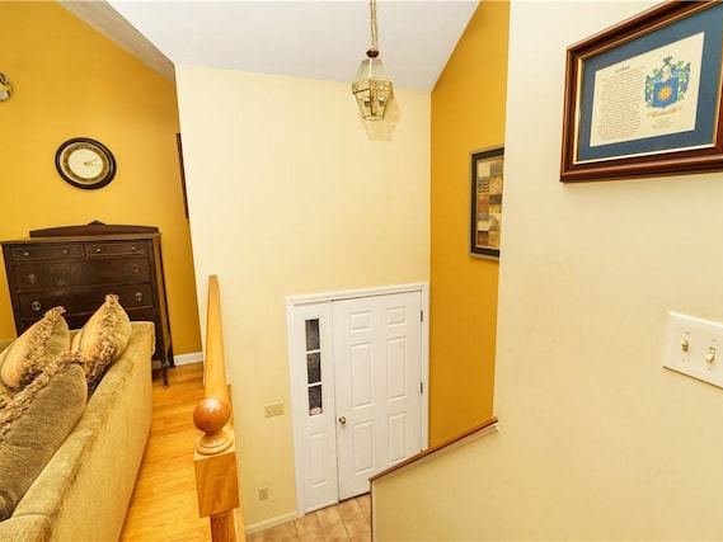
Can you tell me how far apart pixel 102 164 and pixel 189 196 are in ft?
3.95

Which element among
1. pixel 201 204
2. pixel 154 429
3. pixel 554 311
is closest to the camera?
pixel 554 311

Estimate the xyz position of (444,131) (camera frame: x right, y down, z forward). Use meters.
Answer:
(0.70, -1.17, 3.21)

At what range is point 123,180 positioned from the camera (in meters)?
3.49

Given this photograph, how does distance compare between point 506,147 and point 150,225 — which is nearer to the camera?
point 506,147

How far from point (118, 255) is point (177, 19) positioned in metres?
1.58

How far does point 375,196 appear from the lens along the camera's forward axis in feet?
11.0

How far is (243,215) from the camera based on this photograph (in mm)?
2981

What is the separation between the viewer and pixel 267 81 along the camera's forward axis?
2.91 meters

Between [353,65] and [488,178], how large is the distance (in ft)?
4.33

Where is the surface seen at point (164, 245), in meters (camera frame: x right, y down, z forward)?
(-1.83, -0.24, 3.68)

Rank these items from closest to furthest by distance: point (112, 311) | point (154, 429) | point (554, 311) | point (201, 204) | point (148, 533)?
point (554, 311) < point (148, 533) < point (112, 311) < point (154, 429) < point (201, 204)

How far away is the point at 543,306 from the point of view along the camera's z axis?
1087 mm

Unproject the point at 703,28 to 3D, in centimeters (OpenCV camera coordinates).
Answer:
(63, -44, 68)

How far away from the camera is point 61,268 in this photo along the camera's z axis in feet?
8.91

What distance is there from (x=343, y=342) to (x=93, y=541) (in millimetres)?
2309

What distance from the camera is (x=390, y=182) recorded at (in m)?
3.37

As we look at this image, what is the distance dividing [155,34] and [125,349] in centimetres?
192

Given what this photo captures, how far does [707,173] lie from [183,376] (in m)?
3.53

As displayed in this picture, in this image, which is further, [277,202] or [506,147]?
[277,202]

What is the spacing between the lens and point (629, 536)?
89 cm

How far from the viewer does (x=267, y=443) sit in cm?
334
